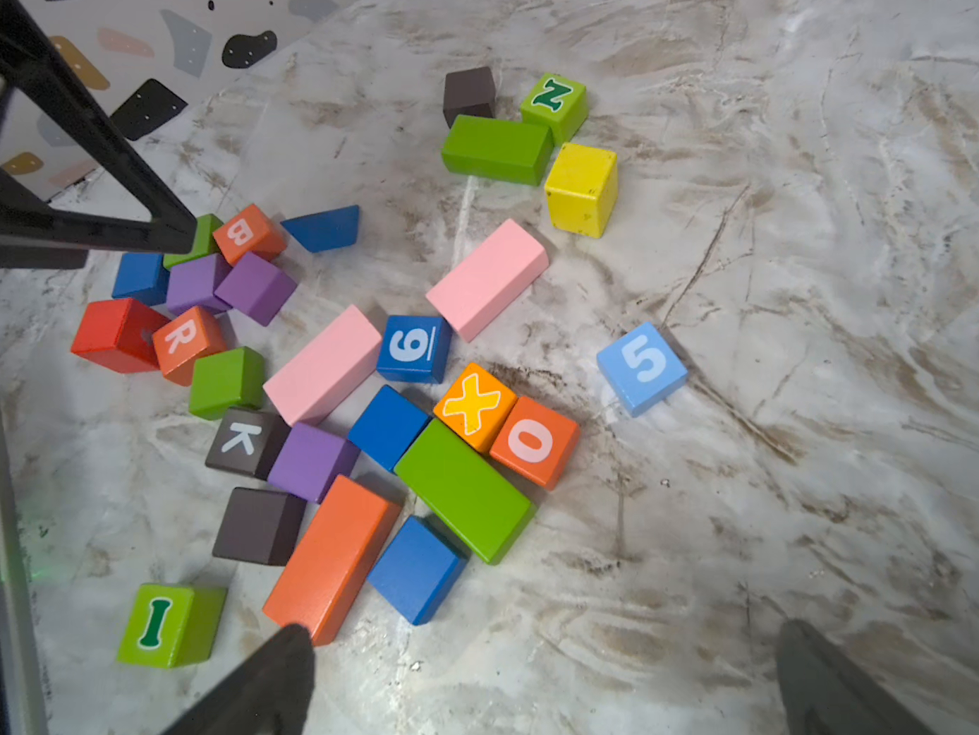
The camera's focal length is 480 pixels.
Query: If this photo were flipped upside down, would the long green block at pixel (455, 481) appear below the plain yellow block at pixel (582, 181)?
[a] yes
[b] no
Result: b
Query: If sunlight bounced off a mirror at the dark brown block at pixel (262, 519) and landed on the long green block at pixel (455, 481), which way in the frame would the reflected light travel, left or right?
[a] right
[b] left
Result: a
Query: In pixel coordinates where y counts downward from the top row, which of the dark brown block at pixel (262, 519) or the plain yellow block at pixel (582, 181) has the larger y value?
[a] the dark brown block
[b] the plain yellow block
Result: a
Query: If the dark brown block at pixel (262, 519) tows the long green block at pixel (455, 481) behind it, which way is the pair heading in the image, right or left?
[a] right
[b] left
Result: b
